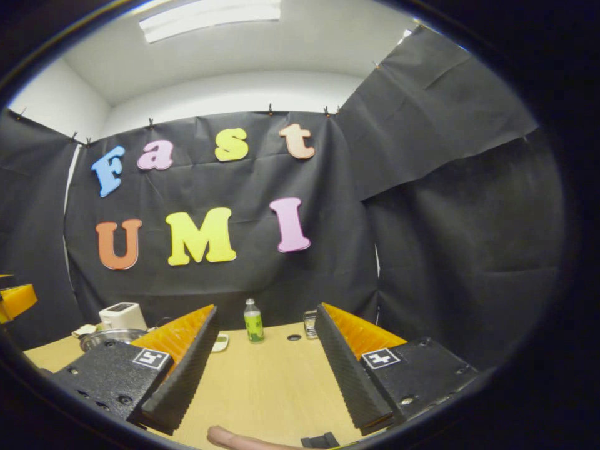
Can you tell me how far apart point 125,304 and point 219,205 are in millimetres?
734

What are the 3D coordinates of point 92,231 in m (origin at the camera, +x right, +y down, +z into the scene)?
(-1.144, 0.031, 0.677)

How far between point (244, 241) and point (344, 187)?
0.639 meters

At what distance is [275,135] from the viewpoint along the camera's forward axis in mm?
1161

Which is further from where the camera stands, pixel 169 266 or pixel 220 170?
pixel 220 170

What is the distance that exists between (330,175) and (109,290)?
146.7 cm

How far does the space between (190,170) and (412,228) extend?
3.819ft

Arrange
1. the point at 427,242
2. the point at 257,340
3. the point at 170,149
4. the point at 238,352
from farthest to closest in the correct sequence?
the point at 170,149 → the point at 427,242 → the point at 257,340 → the point at 238,352

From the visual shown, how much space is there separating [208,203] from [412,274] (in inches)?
41.92

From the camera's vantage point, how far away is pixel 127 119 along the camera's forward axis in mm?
1208

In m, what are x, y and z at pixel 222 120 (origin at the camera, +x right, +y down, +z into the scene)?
(-0.473, -0.782, 1.087)

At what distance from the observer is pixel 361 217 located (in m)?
1.084

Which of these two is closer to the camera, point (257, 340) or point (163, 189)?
point (257, 340)

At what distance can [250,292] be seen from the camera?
2.966ft

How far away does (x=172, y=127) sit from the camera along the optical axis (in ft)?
3.219

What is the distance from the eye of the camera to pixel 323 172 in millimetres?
1119

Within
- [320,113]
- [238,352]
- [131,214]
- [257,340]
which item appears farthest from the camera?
[320,113]

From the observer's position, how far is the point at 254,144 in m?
1.118

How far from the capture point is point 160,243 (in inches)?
32.84

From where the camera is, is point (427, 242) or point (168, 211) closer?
point (427, 242)

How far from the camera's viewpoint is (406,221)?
2.689ft

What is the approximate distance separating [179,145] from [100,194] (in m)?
0.614

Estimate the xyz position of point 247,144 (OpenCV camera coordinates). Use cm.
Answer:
(-29.6, -55.8, 110.1)
